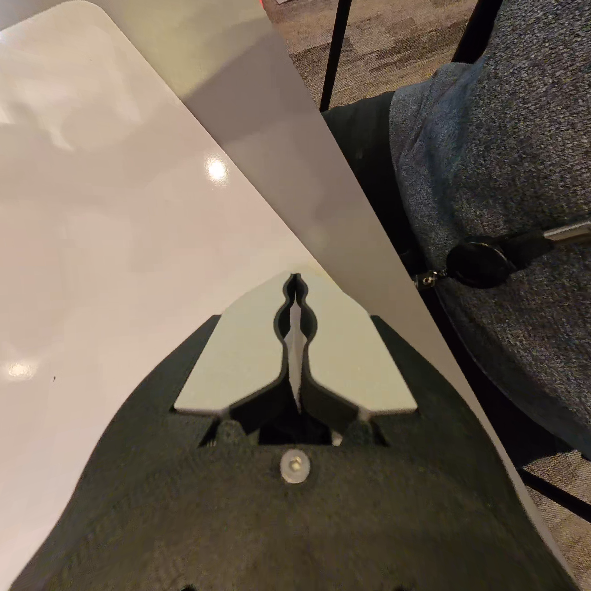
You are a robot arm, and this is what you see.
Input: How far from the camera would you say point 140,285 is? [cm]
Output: 14.1 cm
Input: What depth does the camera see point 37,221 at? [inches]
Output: 5.6 in
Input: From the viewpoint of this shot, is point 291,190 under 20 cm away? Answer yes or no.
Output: yes
